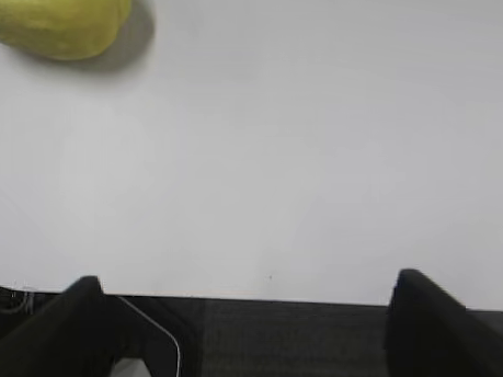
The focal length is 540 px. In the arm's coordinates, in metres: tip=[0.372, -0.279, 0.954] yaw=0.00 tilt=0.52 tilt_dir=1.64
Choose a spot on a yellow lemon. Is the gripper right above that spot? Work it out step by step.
Yellow lemon: at (39, 6)
Where the gripper would land: (259, 280)
Gap right in the picture: about -0.101 m
Gap up in the picture: about 0.131 m
Picture right, in the arm's axes = (cos(yaw), sin(yaw)) = (cos(0.00), sin(0.00)) = (1.000, 0.000)
Picture up, in the arm's axes = (-sin(yaw), cos(yaw)) = (0.000, 1.000)
Move = gap right * picture right + gap up * picture up = -0.101 * (1.000, 0.000) + 0.131 * (0.000, 1.000) = (-0.101, 0.131) m
Target = tip + move = (0.372, -0.279) + (-0.101, 0.131) = (0.271, -0.148) m
Length of the move = sqrt((-0.101)^2 + 0.131^2) = 0.165 m
Lined up (within 0.02 m)? 0.165 >= 0.02, so no
